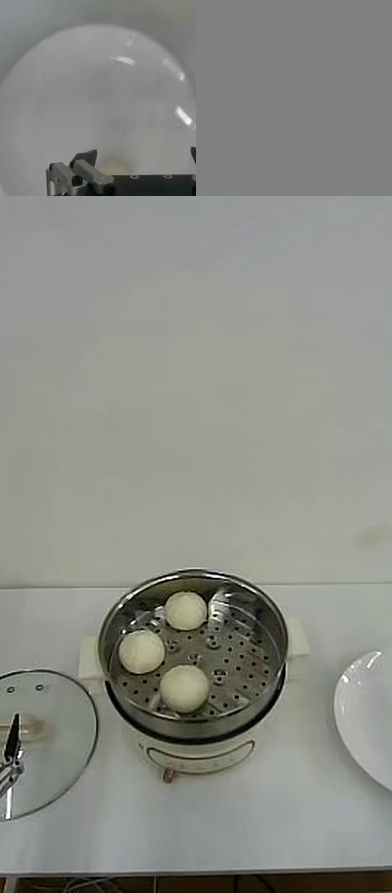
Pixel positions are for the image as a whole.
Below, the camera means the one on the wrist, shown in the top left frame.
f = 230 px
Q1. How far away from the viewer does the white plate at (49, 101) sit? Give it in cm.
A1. Roughly 34.8 cm.

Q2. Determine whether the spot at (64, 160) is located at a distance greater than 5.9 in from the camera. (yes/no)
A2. Yes

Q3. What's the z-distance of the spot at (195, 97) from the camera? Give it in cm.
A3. It's 37.8 cm away.

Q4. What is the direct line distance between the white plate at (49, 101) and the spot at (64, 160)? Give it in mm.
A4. Around 90 mm.

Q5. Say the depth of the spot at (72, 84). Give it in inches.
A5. 13.9 in or so.

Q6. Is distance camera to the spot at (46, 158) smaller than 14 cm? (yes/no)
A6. No

